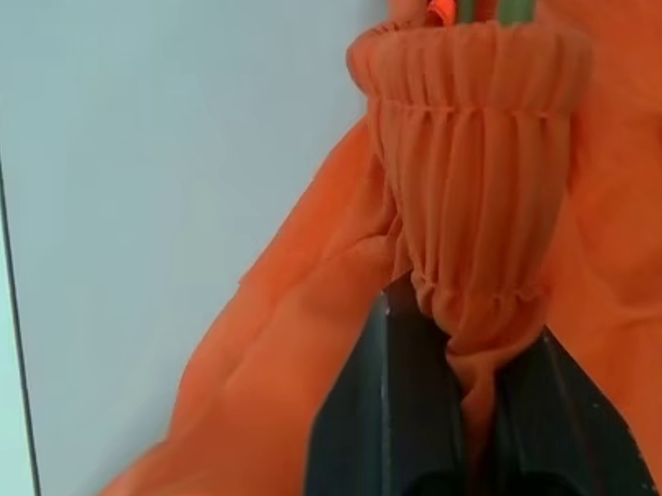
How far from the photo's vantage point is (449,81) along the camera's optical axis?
6.1 cm

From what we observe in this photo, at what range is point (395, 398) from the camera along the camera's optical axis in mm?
63

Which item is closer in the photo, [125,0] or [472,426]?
[472,426]

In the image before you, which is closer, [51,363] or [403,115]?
[403,115]

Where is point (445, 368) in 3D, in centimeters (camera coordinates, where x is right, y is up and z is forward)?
(1.2, -1.2, 6.6)

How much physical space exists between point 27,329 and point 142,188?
0.071 m

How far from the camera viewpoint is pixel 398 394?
0.207 feet

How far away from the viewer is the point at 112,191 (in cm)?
26.5

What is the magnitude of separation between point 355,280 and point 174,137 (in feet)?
0.571

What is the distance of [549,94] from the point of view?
0.059 m

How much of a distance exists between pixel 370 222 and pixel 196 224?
144 millimetres

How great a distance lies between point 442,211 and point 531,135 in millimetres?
11

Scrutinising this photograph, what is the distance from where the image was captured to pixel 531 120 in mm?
60

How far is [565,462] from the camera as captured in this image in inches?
2.38

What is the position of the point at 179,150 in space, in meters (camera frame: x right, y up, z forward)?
(-0.059, 0.038, 0.261)

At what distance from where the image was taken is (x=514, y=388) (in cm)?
6.5

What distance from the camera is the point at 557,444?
61 mm

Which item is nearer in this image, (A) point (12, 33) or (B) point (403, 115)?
(B) point (403, 115)

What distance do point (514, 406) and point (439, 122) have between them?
0.029 m

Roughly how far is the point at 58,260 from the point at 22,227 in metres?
0.024

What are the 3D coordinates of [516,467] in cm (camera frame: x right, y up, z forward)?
(1.8, -2.1, 6.1)
